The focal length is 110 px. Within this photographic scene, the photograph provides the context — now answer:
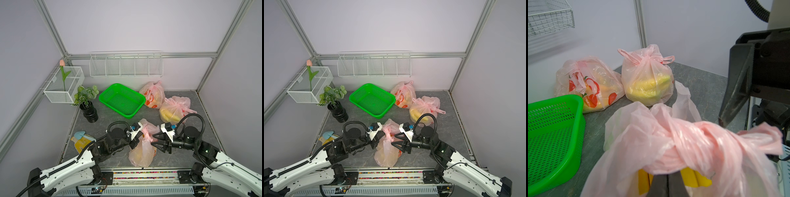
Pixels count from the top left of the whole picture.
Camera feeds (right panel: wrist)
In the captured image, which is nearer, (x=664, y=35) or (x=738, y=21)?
(x=738, y=21)

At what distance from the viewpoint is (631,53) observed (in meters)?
0.40

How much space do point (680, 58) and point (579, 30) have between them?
0.55 metres

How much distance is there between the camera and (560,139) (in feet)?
1.27

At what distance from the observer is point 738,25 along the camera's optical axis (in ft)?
1.59

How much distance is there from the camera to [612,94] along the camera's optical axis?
45.7 centimetres

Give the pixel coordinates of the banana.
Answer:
[692, 177]

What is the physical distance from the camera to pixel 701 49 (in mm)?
628

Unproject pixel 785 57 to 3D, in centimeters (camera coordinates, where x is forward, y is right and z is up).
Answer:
(8.7, 10.7, 3.2)

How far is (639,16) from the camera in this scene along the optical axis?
72.6cm

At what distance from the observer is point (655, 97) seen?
0.43 m

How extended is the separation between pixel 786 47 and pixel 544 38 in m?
0.68

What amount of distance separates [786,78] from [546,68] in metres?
0.70

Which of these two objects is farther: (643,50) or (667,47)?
(667,47)

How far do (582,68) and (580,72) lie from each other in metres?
0.02

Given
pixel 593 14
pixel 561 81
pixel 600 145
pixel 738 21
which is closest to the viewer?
pixel 600 145

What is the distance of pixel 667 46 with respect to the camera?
75.0 cm

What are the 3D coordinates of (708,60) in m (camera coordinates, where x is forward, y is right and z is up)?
(0.639, 0.296, 0.211)
